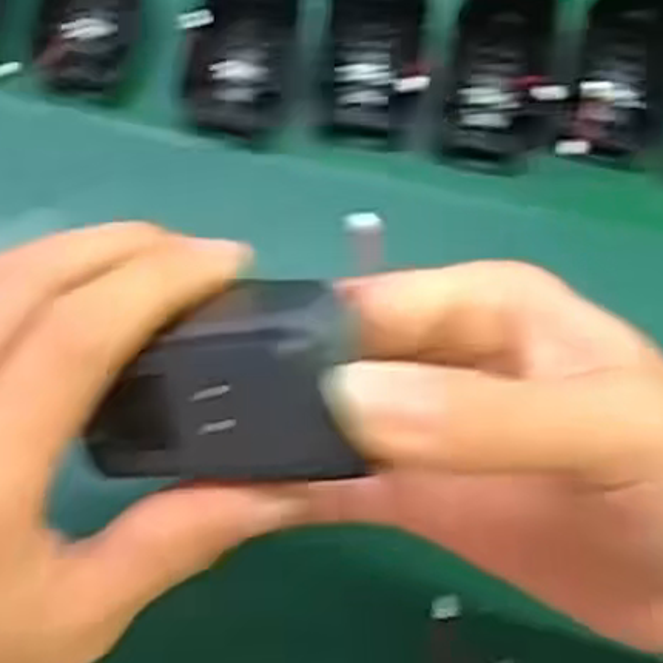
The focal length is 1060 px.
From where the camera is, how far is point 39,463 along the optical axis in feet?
0.74

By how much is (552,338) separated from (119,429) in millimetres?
102

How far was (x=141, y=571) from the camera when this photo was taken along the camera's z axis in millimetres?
233

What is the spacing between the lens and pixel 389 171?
449 mm

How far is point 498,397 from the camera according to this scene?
8.57 inches

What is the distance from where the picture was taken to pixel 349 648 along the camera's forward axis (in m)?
0.39

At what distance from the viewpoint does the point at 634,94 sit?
16.83 inches

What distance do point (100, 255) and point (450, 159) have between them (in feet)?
0.78

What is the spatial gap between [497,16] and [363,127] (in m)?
0.07

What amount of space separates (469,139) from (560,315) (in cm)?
19.8

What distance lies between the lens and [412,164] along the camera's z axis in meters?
0.45

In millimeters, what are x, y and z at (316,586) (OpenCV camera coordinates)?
(-6, 90, 398)

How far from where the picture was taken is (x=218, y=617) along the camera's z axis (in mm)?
398

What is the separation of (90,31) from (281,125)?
88mm

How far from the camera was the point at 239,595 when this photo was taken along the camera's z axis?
1.311ft

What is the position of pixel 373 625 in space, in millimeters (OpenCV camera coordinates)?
(15, 102, 393)

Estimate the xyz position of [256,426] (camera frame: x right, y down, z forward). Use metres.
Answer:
(-0.015, 0.019, 0.220)
